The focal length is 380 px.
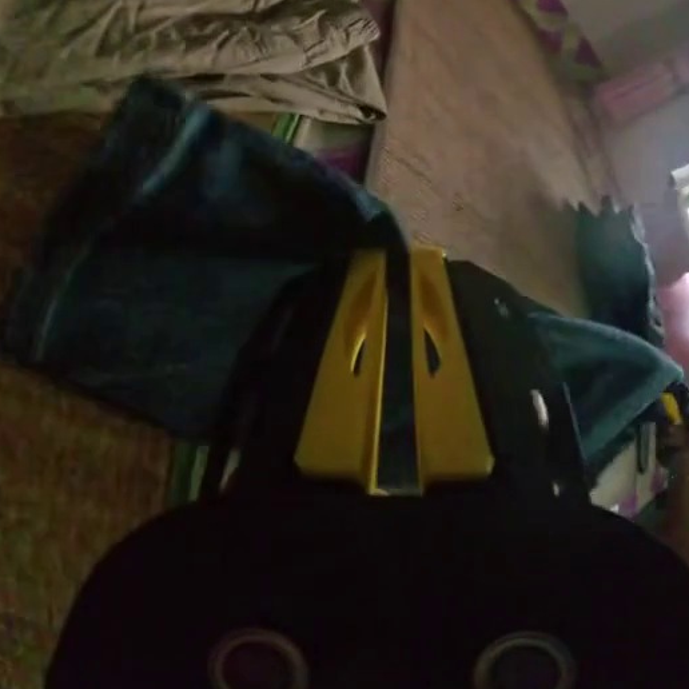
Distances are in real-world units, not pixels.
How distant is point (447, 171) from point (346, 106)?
224 millimetres

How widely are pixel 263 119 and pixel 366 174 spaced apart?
0.153 m

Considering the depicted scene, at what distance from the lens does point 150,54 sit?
0.238m

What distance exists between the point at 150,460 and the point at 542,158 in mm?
1073

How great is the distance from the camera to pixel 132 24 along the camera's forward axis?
222 mm

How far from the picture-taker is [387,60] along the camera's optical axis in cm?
50.4

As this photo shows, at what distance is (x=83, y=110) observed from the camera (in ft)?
0.743

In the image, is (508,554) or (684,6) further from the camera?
(684,6)

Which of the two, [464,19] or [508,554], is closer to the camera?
[508,554]

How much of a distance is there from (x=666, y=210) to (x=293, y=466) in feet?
7.063

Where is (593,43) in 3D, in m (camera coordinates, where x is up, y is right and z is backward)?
(1.588, 1.348, -1.307)

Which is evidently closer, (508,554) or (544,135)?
(508,554)

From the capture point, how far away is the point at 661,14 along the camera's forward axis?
974 millimetres

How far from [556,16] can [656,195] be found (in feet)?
3.664

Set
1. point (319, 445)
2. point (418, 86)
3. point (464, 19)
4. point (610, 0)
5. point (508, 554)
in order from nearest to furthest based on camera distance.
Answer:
point (508, 554)
point (319, 445)
point (418, 86)
point (464, 19)
point (610, 0)

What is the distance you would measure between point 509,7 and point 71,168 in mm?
1829

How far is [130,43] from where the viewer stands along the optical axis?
0.741 feet

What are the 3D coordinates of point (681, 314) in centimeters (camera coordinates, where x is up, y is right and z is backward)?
(3.0, 124.0, -105.8)

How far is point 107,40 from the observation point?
213mm

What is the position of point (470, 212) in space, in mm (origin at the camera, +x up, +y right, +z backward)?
(213, 208, -575)

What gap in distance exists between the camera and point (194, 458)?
28.2 centimetres

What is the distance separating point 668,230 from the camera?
4.484ft

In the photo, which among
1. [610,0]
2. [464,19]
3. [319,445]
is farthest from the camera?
[610,0]
